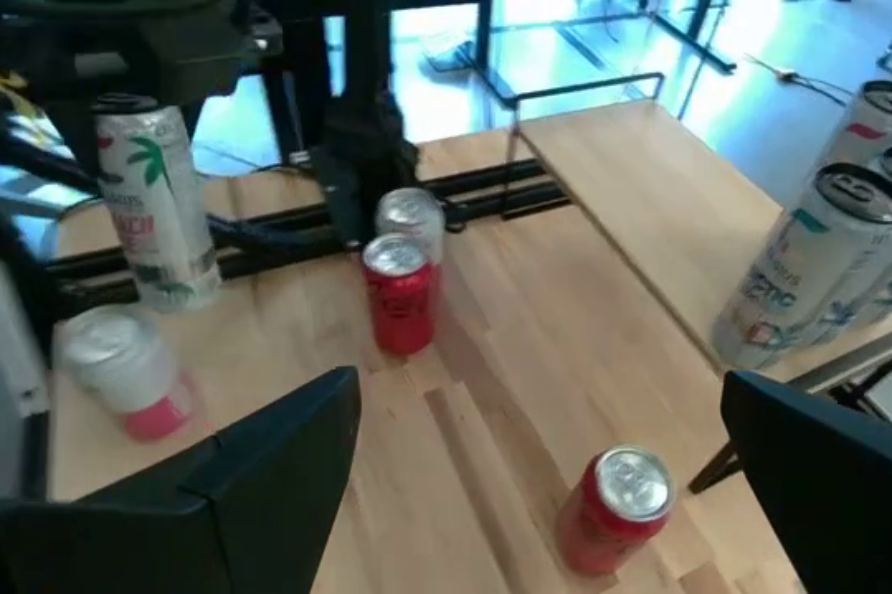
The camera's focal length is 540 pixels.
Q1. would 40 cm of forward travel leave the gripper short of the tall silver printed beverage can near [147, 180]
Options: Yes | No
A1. No

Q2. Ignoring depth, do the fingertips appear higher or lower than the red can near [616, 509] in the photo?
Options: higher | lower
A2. higher

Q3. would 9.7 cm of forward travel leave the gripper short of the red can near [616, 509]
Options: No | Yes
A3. Yes

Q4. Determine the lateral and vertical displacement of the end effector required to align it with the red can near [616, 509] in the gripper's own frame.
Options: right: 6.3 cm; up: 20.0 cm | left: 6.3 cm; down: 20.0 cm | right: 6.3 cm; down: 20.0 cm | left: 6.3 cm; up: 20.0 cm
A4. right: 6.3 cm; down: 20.0 cm

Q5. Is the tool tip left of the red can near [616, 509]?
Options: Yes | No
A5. Yes

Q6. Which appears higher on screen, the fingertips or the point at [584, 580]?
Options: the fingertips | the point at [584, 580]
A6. the fingertips

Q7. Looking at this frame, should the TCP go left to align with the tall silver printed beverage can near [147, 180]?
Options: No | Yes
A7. Yes

